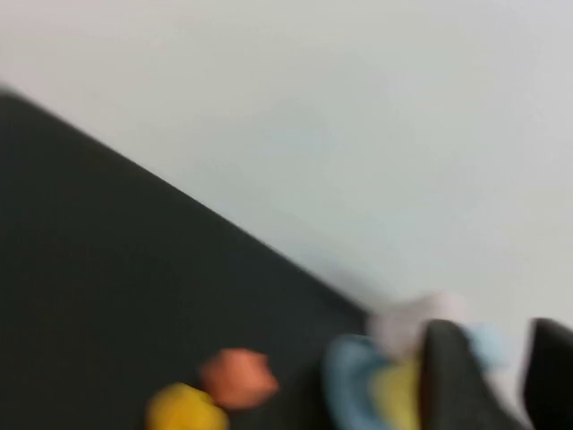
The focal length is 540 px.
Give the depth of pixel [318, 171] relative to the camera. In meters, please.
0.699 m
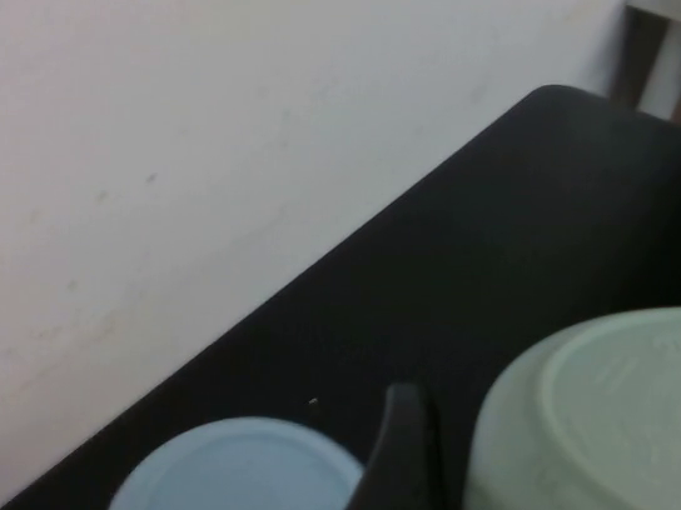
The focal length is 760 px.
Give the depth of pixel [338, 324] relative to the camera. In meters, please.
0.418 m
